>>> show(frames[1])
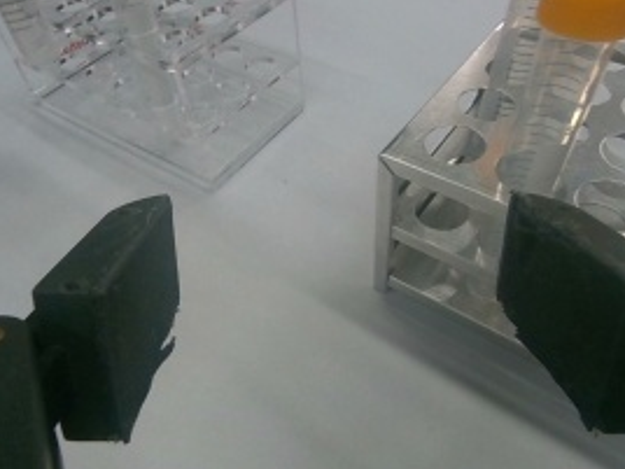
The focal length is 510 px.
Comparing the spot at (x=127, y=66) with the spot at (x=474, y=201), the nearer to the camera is the spot at (x=474, y=201).
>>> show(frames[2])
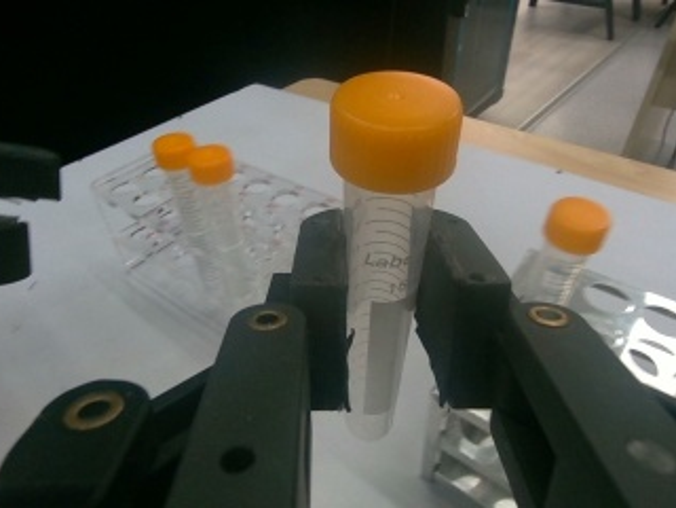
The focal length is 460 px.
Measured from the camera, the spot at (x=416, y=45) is 56 inches away.
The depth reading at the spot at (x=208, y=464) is 2 inches.
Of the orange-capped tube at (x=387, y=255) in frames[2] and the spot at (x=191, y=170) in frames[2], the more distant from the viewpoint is the spot at (x=191, y=170) in frames[2].
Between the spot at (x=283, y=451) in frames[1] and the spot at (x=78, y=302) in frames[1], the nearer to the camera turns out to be the spot at (x=78, y=302) in frames[1].
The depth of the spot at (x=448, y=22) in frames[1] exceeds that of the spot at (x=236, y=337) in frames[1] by 6 inches.
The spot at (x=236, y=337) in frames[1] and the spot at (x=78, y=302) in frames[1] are 5 inches apart.
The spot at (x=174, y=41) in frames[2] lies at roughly 34 inches from the camera.
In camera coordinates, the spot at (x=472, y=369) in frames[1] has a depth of 7 inches.
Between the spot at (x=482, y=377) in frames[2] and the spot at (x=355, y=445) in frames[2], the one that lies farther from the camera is the spot at (x=355, y=445) in frames[2].
